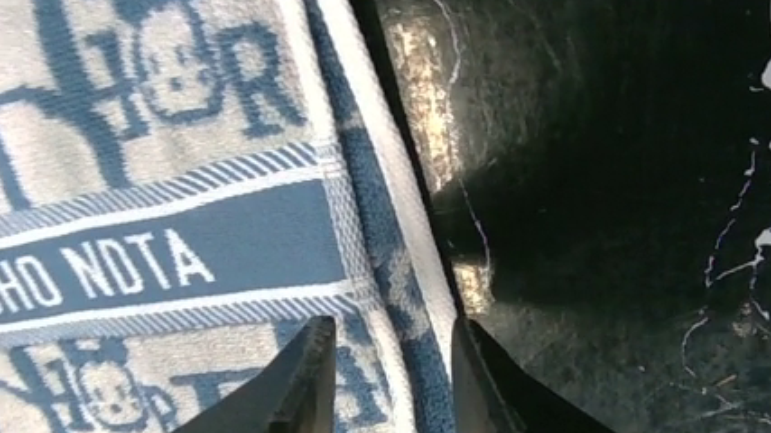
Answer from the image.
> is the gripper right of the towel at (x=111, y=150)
yep
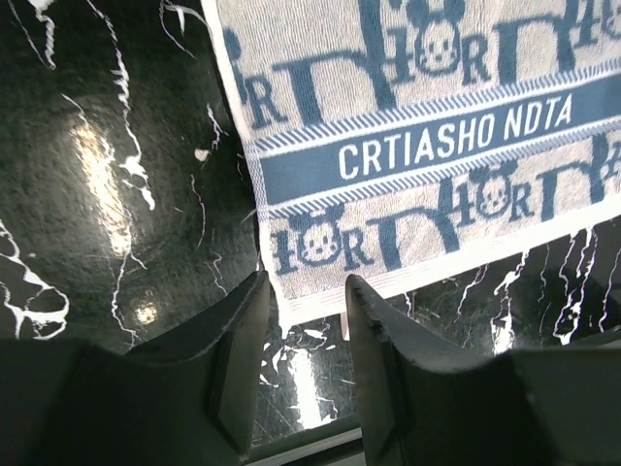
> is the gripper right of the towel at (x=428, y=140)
nope
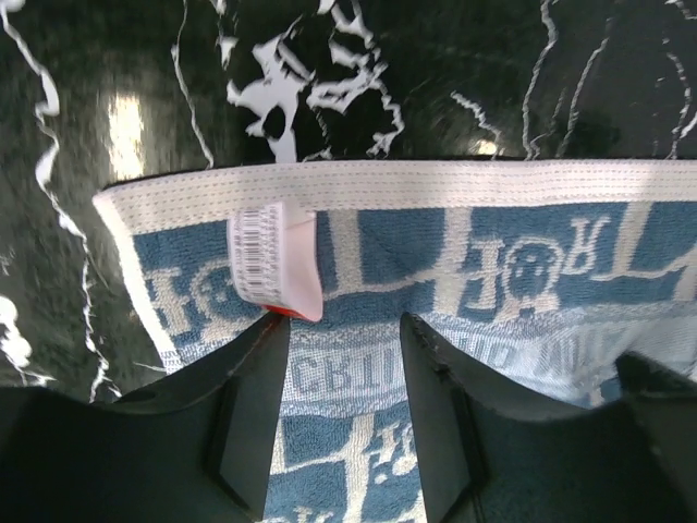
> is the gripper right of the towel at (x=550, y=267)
nope
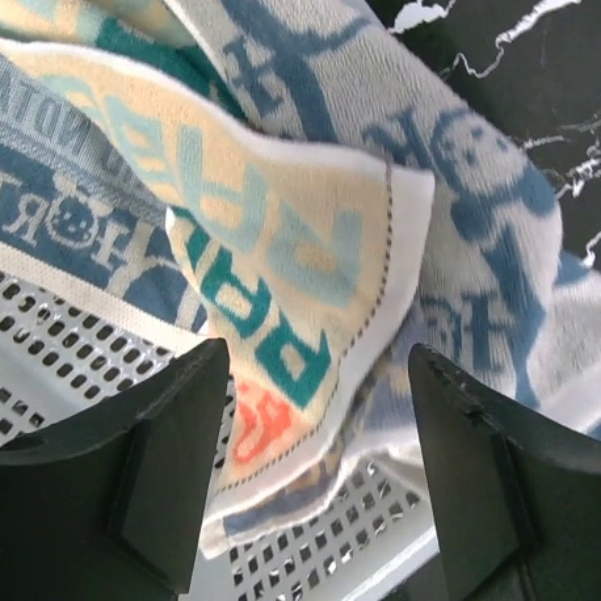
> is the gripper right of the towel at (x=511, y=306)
nope
